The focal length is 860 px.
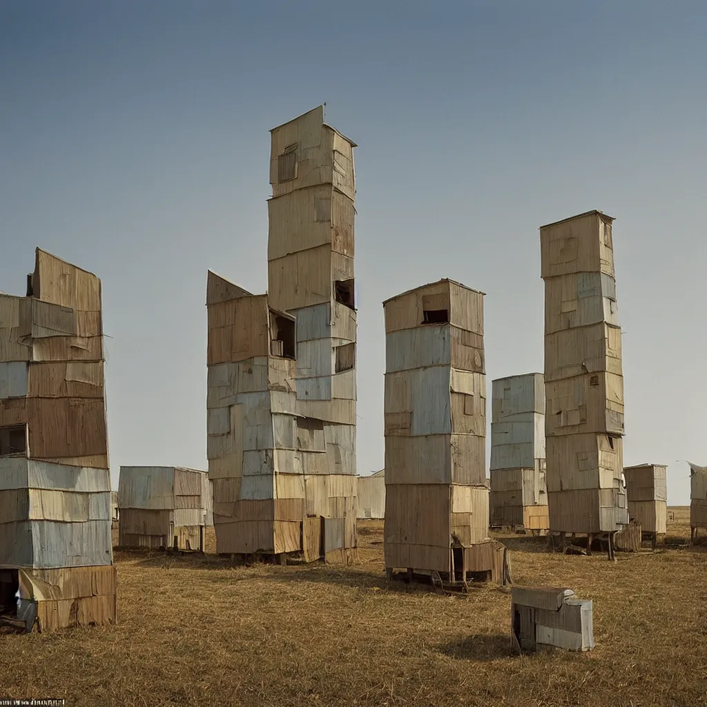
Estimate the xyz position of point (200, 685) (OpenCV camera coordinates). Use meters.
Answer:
(-2.50, 5.42, 14.09)

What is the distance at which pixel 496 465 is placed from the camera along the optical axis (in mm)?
51281

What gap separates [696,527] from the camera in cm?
3988

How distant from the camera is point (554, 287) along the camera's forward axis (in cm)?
3647

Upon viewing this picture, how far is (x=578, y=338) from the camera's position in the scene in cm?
3550

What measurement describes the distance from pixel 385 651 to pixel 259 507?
1515 cm

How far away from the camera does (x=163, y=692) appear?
13781 mm

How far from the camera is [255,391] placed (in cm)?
3131

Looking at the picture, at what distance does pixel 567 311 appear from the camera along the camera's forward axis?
36.0 metres

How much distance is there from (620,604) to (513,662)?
24.4 feet

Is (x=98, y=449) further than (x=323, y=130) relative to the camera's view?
No

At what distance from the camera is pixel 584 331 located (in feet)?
116

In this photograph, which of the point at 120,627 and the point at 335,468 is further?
the point at 335,468

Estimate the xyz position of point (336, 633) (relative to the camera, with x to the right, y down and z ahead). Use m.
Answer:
(-0.36, 5.88, 18.09)

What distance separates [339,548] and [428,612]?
12.3 meters

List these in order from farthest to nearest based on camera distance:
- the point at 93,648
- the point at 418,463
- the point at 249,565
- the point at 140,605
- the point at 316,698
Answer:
the point at 249,565 → the point at 418,463 → the point at 140,605 → the point at 93,648 → the point at 316,698

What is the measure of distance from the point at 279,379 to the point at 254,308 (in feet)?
8.98

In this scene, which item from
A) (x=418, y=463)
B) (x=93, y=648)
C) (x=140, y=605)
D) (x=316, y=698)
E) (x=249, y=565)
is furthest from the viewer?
(x=249, y=565)

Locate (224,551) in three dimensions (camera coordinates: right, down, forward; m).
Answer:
(-4.72, 7.25, 31.59)

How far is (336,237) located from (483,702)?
23458 millimetres

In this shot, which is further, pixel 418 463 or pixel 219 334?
pixel 219 334

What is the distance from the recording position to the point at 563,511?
35.2 meters

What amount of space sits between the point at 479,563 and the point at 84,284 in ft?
44.3
